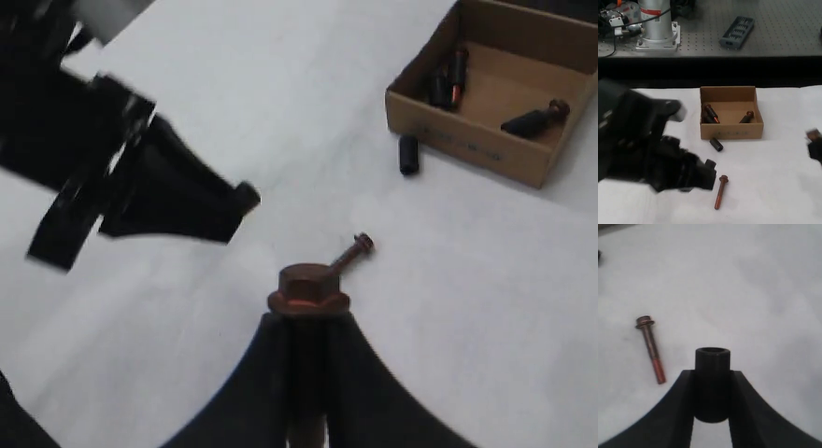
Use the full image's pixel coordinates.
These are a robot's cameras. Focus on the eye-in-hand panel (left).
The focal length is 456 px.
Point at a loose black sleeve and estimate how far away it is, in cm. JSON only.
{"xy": [407, 153], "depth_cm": 42.2}
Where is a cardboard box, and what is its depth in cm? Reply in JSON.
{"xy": [467, 149], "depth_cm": 40.8}
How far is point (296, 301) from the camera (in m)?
0.104
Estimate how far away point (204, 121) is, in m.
0.523
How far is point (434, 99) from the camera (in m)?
0.453
